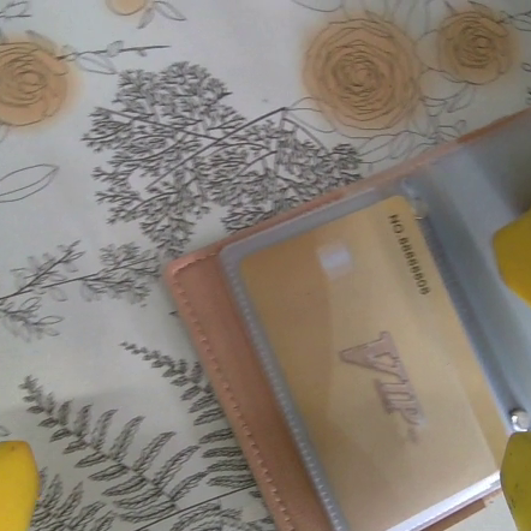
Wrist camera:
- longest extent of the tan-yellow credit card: 89 millimetres.
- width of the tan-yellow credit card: 57 millimetres.
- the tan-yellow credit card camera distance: 138 millimetres.
